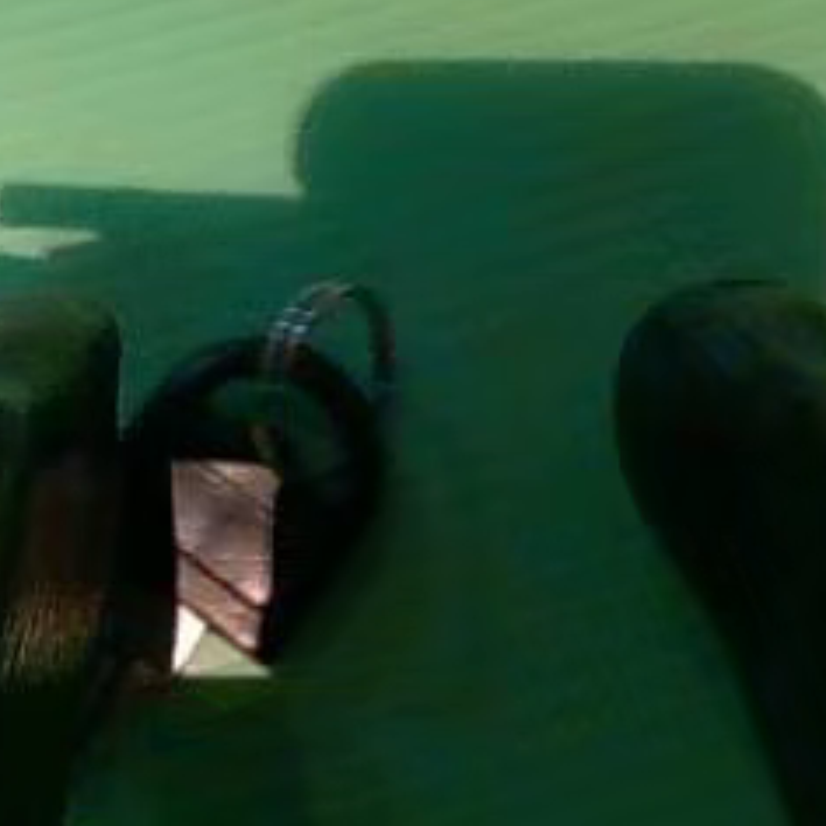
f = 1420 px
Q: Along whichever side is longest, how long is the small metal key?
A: 1.1 inches.
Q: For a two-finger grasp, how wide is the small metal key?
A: Probably around 0.7 inches.
